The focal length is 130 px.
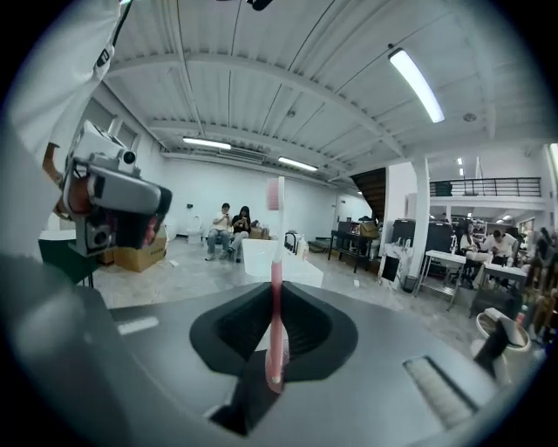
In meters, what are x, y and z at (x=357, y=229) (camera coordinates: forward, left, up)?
(3.290, -2.133, -0.248)

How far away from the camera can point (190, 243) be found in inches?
136.16

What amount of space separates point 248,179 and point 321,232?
11.625 feet

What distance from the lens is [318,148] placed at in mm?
3177

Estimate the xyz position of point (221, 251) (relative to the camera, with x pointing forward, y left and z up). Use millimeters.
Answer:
(2906, 1334, -745)

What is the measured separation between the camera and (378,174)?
3333 millimetres

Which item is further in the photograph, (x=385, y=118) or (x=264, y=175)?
(x=264, y=175)

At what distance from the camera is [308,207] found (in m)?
5.121

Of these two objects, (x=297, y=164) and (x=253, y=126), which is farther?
(x=297, y=164)

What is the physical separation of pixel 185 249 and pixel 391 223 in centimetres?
533.3

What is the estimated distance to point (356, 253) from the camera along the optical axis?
2.975 meters

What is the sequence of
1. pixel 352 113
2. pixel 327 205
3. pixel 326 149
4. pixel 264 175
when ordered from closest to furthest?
pixel 352 113 → pixel 326 149 → pixel 264 175 → pixel 327 205

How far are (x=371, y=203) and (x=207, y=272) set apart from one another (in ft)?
17.662

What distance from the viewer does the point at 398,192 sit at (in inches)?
113.11

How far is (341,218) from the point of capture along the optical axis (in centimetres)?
537.6

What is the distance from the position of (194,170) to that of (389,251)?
5.687 m

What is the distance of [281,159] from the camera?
10.903 feet

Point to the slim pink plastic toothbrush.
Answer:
(275, 263)
